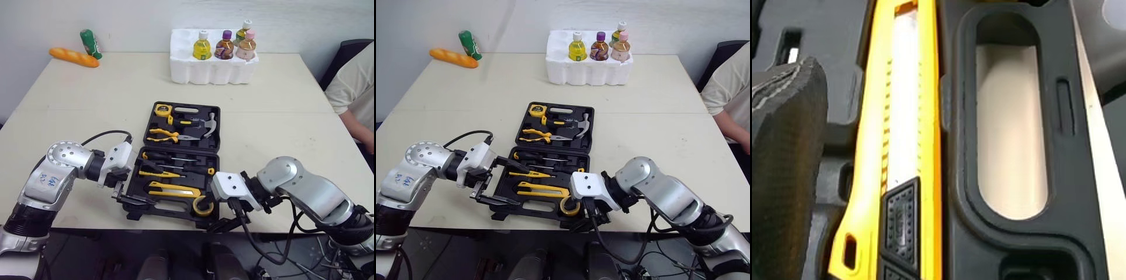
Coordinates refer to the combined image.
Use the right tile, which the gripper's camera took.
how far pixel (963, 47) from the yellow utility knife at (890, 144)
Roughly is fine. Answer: The distance is about 55 mm.
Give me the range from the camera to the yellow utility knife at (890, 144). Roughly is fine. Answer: Roughly 178 mm from the viewpoint.
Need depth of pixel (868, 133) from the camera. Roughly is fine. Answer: Maybe 181 mm.
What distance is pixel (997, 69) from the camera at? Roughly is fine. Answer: Estimated at 204 mm.
